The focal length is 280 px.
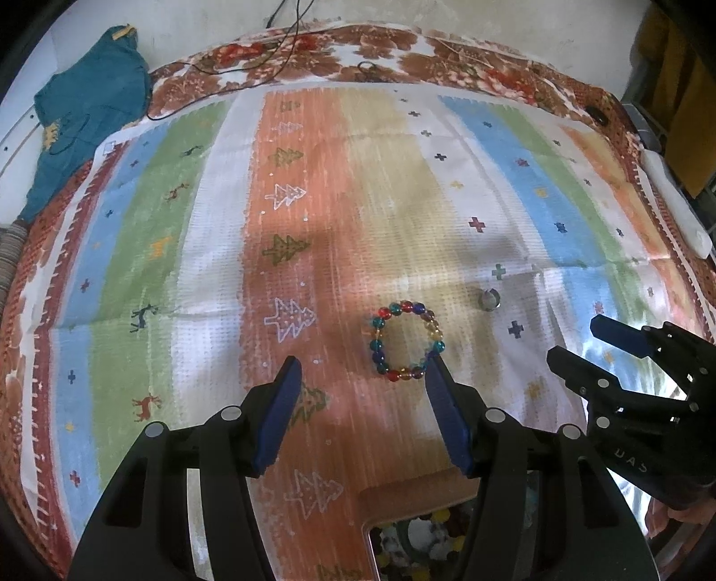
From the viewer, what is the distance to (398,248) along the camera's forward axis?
24.4 cm

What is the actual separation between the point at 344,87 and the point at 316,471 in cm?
54.4

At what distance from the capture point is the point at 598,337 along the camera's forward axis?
0.487 ft

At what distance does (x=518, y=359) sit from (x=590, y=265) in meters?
0.189

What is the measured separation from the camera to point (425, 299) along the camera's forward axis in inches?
8.88

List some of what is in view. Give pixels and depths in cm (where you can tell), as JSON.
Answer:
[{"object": "striped cloth", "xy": [215, 250], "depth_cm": 23.1}, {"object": "small silvery ring", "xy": [488, 298]}, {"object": "open metal tin", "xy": [424, 544]}]

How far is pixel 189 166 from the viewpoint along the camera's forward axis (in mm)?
279

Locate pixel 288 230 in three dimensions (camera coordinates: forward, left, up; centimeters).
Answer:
(24.7, 7.0, 6.0)

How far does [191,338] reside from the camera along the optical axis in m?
0.193

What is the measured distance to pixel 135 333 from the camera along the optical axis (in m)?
0.187

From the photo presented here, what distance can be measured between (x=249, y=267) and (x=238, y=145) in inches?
7.64

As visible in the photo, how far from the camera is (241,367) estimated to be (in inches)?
7.50

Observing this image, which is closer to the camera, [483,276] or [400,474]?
[400,474]

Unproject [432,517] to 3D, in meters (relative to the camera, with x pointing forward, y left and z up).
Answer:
(0.143, -0.049, -0.157)

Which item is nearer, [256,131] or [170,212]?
[170,212]

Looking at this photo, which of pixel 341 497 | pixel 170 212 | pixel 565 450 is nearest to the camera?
pixel 565 450

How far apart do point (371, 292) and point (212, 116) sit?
40.1 cm

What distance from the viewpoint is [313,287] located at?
8.86 inches
